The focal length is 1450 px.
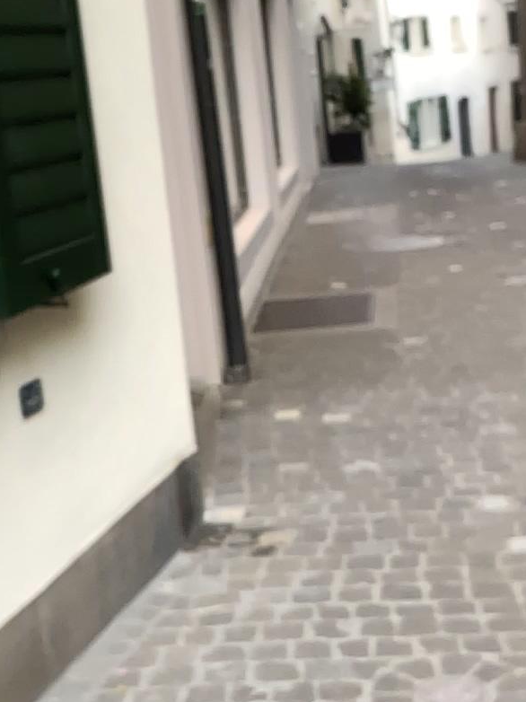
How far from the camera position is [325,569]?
3.96 m

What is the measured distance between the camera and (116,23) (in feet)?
12.9

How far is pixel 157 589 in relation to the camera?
3.90 metres

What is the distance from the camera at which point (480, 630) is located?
11.5 ft

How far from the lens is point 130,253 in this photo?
401 centimetres

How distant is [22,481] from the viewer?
3324mm
